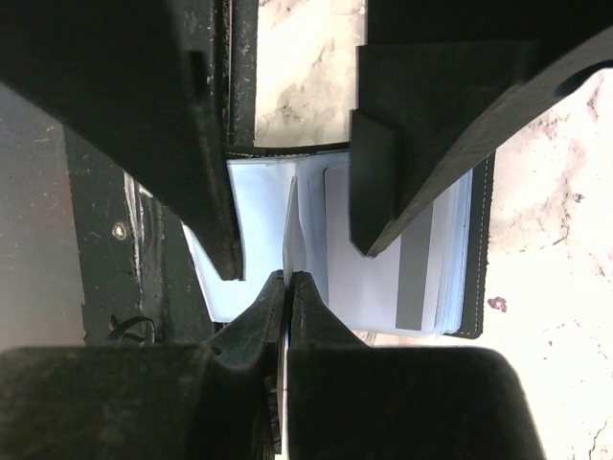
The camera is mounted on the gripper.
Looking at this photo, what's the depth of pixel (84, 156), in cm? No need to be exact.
It's 26 cm away.
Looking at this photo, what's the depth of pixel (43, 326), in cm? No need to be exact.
It's 33 cm away.
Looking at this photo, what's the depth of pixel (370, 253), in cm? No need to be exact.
It's 12 cm away.
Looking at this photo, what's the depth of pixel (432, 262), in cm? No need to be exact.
It's 18 cm away.
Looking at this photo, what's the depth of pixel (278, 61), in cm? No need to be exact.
It's 20 cm away.
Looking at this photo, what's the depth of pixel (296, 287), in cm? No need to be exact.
It's 13 cm away.
